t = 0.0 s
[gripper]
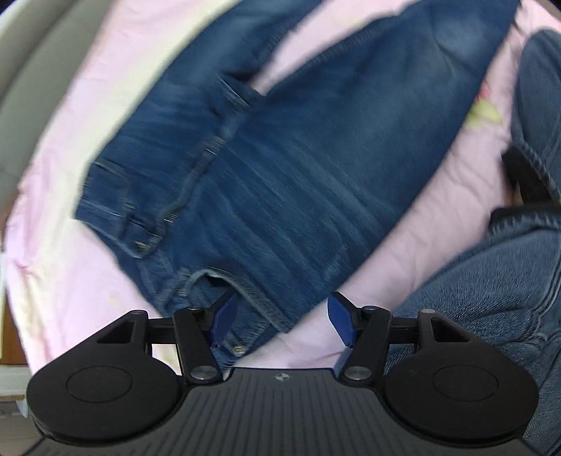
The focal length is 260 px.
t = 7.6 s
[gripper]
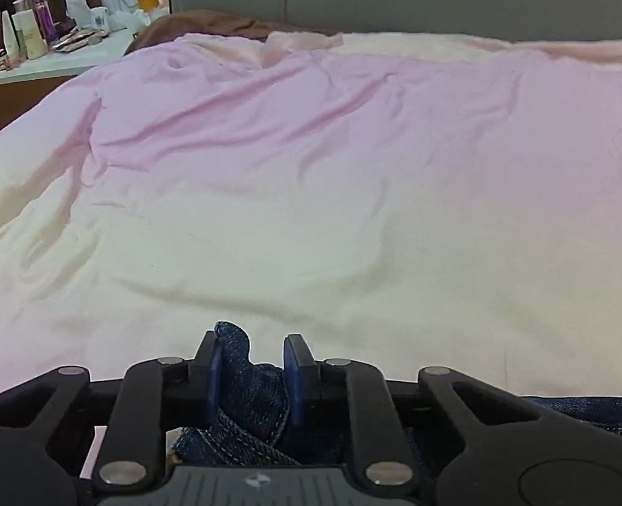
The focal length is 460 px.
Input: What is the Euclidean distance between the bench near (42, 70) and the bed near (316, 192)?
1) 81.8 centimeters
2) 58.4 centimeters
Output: 1) 81.8 centimeters
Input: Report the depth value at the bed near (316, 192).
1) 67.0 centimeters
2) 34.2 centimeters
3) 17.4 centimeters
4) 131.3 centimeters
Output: 2) 34.2 centimeters
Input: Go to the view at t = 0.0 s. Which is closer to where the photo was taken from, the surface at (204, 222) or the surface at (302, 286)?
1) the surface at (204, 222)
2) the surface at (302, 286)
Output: 2) the surface at (302, 286)
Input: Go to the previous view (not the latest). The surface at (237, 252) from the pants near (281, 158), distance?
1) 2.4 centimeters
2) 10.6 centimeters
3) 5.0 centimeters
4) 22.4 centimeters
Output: 2) 10.6 centimeters
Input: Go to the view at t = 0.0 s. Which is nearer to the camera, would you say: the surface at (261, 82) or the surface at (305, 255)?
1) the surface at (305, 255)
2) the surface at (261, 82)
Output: 1) the surface at (305, 255)
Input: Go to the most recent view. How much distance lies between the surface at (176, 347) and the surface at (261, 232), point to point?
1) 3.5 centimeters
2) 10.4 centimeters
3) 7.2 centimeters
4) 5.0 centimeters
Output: 2) 10.4 centimeters
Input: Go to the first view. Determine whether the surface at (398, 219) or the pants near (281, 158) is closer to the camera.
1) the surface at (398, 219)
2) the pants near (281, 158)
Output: 1) the surface at (398, 219)
